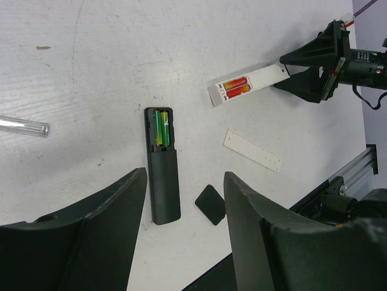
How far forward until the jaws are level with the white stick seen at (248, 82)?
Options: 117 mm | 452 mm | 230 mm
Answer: 230 mm
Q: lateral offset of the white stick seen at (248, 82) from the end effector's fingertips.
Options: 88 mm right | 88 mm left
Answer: 88 mm right
